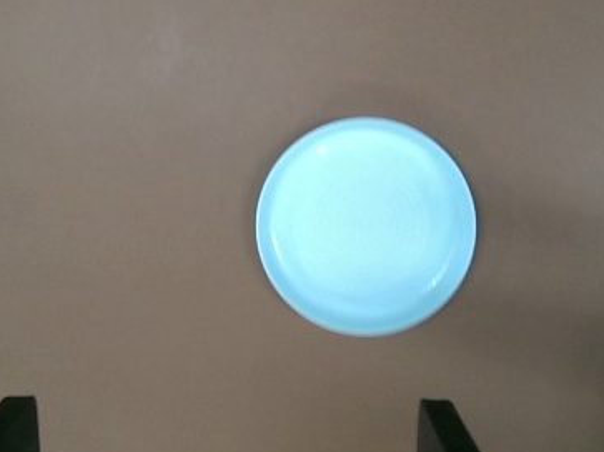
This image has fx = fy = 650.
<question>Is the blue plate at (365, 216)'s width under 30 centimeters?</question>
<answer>yes</answer>
